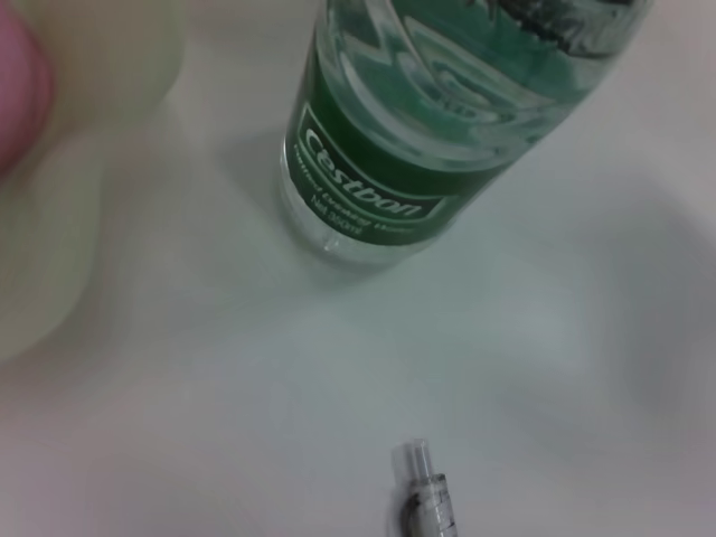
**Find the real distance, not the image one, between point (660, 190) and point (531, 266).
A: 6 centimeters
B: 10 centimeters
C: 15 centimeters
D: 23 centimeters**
A

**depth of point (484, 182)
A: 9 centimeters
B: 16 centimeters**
B

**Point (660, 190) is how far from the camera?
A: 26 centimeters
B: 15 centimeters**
A

